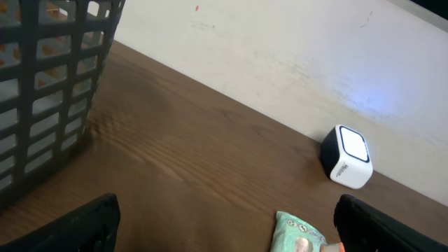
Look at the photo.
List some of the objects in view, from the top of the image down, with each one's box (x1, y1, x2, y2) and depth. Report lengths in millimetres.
1. gray plastic basket: [0, 0, 125, 209]; 146 mm
2. black and white cube: [320, 125, 373, 189]; 465 mm
3. green snack packet: [271, 211, 326, 252]; 288 mm

